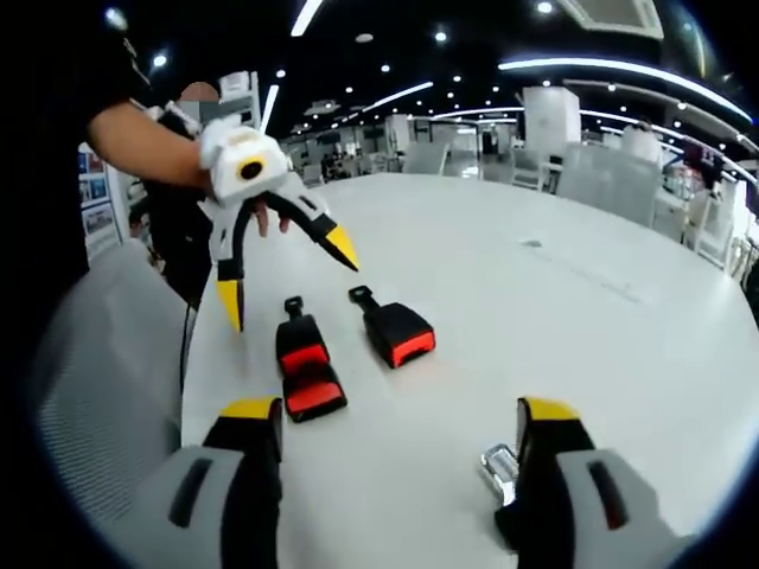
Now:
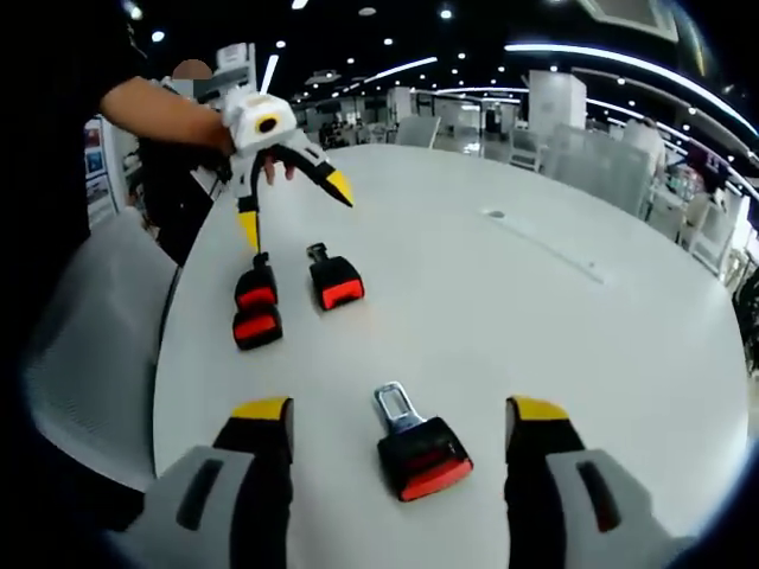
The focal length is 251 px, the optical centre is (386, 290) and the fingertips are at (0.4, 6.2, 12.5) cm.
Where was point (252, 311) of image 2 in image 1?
[303, 375]
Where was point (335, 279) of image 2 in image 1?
[401, 332]
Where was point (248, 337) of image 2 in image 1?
[306, 409]
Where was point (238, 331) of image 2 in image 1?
[292, 402]
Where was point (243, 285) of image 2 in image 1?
[283, 341]
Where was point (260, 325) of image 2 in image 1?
[319, 395]
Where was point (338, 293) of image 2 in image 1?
[409, 348]
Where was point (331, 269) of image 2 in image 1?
[392, 320]
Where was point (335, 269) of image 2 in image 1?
[396, 320]
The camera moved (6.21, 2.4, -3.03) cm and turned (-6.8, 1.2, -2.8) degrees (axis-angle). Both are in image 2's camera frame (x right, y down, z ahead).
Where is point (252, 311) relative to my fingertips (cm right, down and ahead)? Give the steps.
In image 1: (303, 375)
Lens distortion: too large to triangulate
Depth ≈ 22.9 cm
Right of the camera ≈ -13.7 cm
Down from the camera ≈ 2.1 cm
From the fingertips = (right, down, depth) - fingertips = (-13.7, 2.1, 22.9) - (0.4, 6.2, 12.5) = (-14.1, -4.1, 10.4) cm
Would closing now pinch that exact spot? no
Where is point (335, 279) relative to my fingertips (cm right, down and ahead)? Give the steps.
In image 1: (401, 332)
Lens distortion: small
With the camera's turn undone = (401, 332) rotated by (6.8, -1.2, 2.8) degrees = (394, 302)
Shift in x = 394 - 335 = 59 px
Pixels from centre = 394 - 386 = 8 px
Depth = (focal length * move right - pixels from centre * move ahead) / shift = (251 * 6.21 - 8 * (-3.03)) / 59 = (1558.71 - (-24.24)) / 59 = 1582.95 / 59 = 26.8 cm
Right of the camera ≈ -5.6 cm
Down from the camera ≈ -1.3 cm
From the fingertips = (right, down, depth) - fingertips = (-5.6, -1.3, 26.8) - (0.4, 6.2, 12.5) = (-6.0, -7.5, 14.3) cm
Would closing now pinch that exact spot? no
